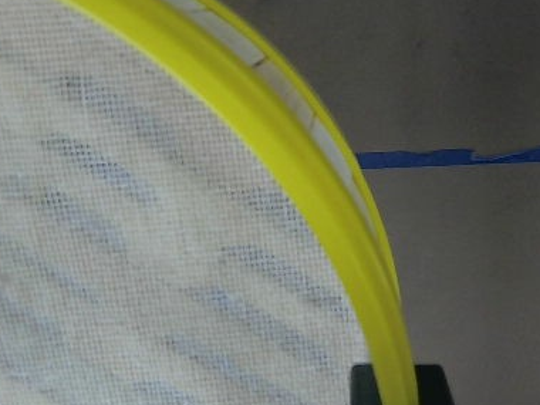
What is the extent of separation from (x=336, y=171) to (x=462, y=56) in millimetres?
265

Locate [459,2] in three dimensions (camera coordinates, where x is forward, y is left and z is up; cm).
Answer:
(35.2, -10.6, 11.2)

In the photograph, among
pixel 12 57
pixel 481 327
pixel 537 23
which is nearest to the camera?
pixel 12 57

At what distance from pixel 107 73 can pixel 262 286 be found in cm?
6.0

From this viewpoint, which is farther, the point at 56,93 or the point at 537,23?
the point at 537,23

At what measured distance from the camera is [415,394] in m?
0.132

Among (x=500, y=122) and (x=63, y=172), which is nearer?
(x=63, y=172)

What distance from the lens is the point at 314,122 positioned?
13.1 centimetres

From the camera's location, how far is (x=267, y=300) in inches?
6.25

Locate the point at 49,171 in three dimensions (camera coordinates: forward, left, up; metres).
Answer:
(0.158, 0.050, 0.007)

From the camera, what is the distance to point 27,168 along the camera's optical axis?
158 millimetres

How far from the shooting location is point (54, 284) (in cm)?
16.5

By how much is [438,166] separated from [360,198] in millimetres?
258

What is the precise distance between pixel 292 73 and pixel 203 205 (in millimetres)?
37

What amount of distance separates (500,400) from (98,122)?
13.65 inches

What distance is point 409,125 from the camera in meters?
0.373

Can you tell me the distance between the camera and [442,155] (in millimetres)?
375

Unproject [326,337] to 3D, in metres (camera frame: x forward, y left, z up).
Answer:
(0.157, -0.013, -0.032)

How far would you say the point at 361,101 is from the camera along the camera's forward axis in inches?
14.68

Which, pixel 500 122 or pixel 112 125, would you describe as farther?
pixel 500 122

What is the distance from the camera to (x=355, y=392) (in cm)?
14.4

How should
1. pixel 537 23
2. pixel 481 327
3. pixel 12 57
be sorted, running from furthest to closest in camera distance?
pixel 481 327, pixel 537 23, pixel 12 57

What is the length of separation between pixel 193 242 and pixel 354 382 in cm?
4.9
